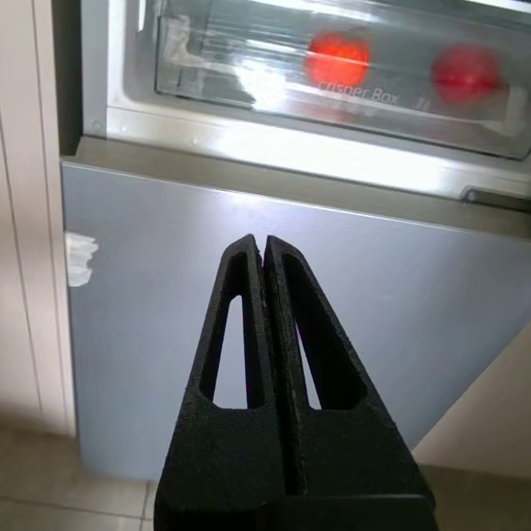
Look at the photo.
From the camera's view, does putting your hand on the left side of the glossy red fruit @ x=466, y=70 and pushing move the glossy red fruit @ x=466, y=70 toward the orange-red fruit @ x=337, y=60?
no

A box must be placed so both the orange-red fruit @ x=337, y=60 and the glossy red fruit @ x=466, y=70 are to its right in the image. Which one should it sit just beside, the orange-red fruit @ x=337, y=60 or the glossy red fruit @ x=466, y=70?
the orange-red fruit

